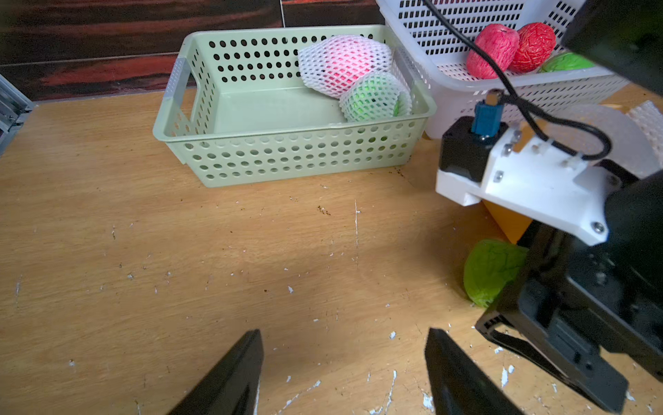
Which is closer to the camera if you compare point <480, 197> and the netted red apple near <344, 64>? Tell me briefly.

That's point <480, 197>.

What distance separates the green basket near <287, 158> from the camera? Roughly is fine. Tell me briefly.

The depth is 11 inches.

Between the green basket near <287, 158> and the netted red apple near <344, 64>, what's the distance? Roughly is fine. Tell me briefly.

Straight line: 6 inches.

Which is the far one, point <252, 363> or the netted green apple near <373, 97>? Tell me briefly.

Probably the netted green apple near <373, 97>.

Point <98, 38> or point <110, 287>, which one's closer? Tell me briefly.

Point <110, 287> is in front.

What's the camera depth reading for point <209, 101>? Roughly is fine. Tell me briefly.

That's 13 inches.

